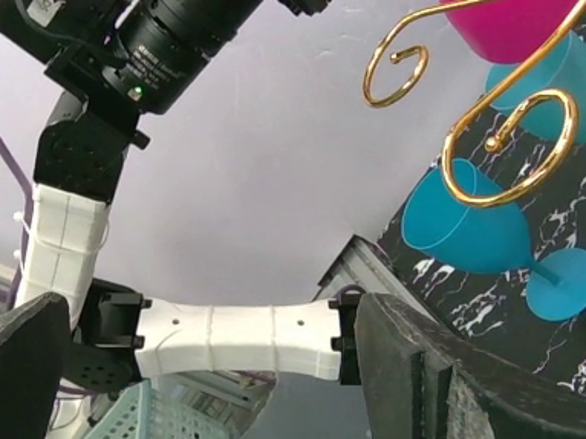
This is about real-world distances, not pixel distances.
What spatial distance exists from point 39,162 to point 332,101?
18.96 inches

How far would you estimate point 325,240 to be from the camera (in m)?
0.894

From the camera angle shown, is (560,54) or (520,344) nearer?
(560,54)

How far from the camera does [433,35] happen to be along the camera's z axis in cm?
81.3

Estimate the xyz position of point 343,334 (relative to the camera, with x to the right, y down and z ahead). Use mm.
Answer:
(46, 106, 558)

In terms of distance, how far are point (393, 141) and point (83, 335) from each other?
0.510 metres

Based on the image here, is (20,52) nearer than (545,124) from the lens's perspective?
No

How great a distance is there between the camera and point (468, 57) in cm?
83.7

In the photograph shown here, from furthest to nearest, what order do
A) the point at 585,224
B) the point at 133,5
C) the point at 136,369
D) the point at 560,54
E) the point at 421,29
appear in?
the point at 421,29
the point at 585,224
the point at 136,369
the point at 560,54
the point at 133,5

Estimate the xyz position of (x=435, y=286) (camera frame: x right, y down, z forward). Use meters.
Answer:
(0.166, 0.079, 0.720)

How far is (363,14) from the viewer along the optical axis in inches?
30.61

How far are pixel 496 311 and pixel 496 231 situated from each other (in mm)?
166

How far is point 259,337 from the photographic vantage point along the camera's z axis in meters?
0.555

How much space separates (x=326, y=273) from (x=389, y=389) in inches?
31.60

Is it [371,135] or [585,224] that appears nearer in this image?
[585,224]

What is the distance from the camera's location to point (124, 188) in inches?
30.89

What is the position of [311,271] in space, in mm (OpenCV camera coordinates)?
(26, 78, 908)

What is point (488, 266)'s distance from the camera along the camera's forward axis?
51.5 centimetres

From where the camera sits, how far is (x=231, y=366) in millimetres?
566

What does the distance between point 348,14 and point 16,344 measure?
0.732 meters

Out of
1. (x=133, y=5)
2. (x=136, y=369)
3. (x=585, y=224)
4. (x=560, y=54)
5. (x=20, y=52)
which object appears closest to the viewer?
(x=133, y=5)

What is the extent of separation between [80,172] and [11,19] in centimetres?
11.2

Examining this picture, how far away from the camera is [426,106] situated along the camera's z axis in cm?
84.9
